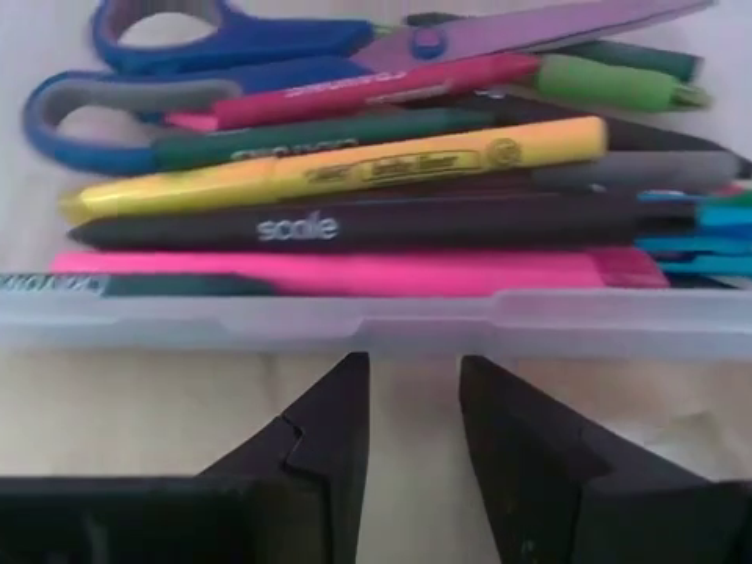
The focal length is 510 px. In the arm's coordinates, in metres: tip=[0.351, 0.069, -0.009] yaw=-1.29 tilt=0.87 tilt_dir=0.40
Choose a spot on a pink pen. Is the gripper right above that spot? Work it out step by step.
Pink pen: pixel (354, 270)
Spot straight below the gripper: (419, 383)
Error right in the picture: about -0.011 m
Error up in the picture: about 0.019 m
Picture right, in the arm's axes = (cos(yaw), sin(yaw)) = (cos(-1.29), sin(-1.29)) = (0.277, -0.961)
Picture up, in the arm's axes = (-sin(yaw), cos(yaw)) = (0.961, 0.277)
Move = error right * picture right + error up * picture up = -0.011 * (0.277, -0.961) + 0.019 * (0.961, 0.277) = (0.015, 0.016) m
Target = tip + move = (0.351, 0.069) + (0.015, 0.016) = (0.366, 0.085) m
Length of the move = sqrt(0.015^2 + 0.016^2) = 0.022 m
Lined up (within 0.02 m)? 0.022 >= 0.02, so no
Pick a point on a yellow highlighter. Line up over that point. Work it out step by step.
Yellow highlighter: pixel (336, 169)
Spot straight below the gripper: (419, 383)
Error right in the picture: about -0.014 m
Error up in the picture: about 0.038 m
Picture right, in the arm's axes = (cos(yaw), sin(yaw)) = (cos(-1.29), sin(-1.29)) = (0.277, -0.961)
Picture up, in the arm's axes = (-sin(yaw), cos(yaw)) = (0.961, 0.277)
Move = error right * picture right + error up * picture up = -0.014 * (0.277, -0.961) + 0.038 * (0.961, 0.277) = (0.033, 0.024) m
Target = tip + move = (0.351, 0.069) + (0.033, 0.024) = (0.384, 0.093) m
Length of the move = sqrt(0.033^2 + 0.024^2) = 0.041 m
Lined up before the move (within 0.02 m)? 0.041 >= 0.02, so no
